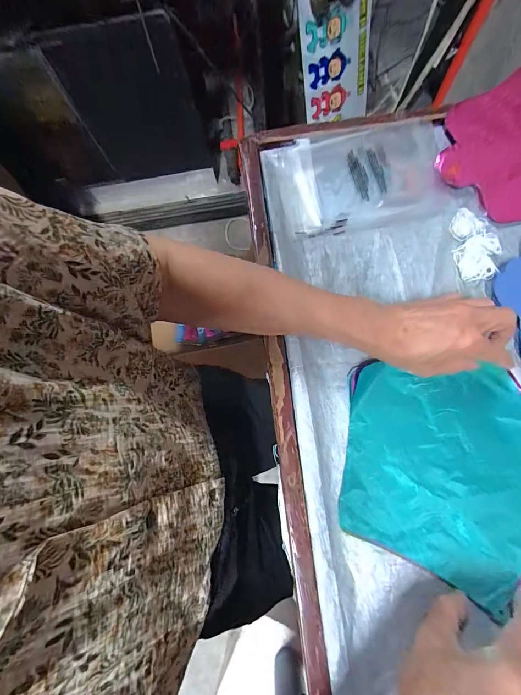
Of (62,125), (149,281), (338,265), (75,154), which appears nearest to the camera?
(149,281)

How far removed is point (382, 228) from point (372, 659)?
45.8cm

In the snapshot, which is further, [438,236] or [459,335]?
[438,236]

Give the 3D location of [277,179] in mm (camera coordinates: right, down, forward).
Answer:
(22, -222, 420)

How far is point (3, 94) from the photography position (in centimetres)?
80.2

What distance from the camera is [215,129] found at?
118.8 cm

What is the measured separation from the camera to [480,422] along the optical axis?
334 millimetres

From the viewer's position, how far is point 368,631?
0.298 m

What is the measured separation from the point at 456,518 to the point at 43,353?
393 mm

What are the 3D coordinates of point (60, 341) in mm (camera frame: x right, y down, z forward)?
(-140, -4, 222)

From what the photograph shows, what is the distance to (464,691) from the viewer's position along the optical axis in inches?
8.61

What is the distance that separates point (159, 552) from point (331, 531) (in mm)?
164

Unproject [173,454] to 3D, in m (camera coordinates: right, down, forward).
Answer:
(-0.079, 0.098, 0.289)

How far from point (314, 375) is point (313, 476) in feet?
0.348

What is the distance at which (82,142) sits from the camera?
3.163 feet

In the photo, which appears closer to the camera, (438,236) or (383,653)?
(383,653)

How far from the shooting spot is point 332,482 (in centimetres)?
32.9

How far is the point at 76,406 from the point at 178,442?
0.110 meters

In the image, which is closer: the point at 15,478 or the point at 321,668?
the point at 15,478

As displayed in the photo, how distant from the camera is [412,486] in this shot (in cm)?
32.6

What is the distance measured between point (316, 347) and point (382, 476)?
15.2 cm

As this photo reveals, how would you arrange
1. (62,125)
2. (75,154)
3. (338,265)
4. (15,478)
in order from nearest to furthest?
(15,478) < (338,265) < (62,125) < (75,154)

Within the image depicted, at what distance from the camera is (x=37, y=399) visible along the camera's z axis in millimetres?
188
